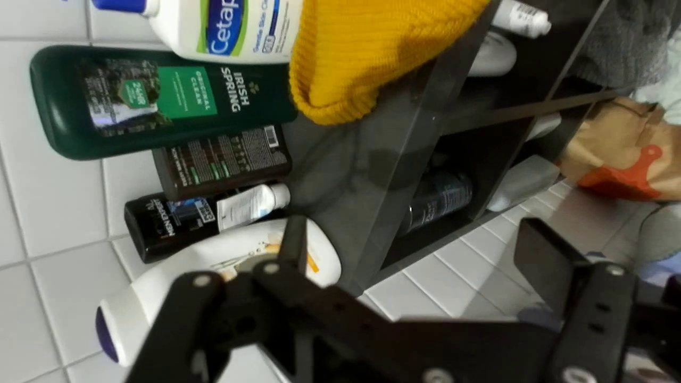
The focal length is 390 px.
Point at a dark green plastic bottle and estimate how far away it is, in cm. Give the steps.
Location: (129, 100)
Opposite edges: (156, 51), (172, 145)
Size in pixels = sqrt((172 - 156)^2 + (145 - 51)^2) = 95 px
Real size: about 7.9 cm
Depth = focal length * real size / size in pixels = 390 * 7.9 / 95 = 32.4 cm
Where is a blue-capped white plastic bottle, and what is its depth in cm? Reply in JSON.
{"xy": [218, 31], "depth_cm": 32.1}
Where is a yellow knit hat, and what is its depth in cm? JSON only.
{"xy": [367, 39], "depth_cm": 26.9}
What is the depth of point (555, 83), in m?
0.51
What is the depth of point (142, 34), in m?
0.34
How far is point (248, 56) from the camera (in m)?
0.36
